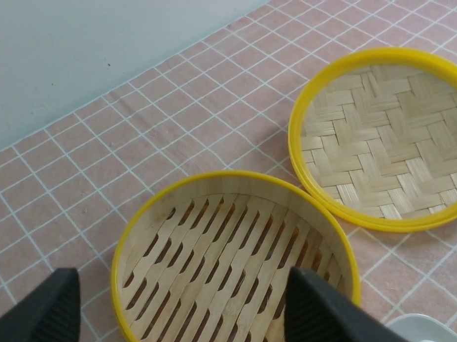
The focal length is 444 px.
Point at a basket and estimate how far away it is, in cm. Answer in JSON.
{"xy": [241, 175], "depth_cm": 48.7}
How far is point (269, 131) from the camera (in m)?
0.596
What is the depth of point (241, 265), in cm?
45.0
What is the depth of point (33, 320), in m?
0.087
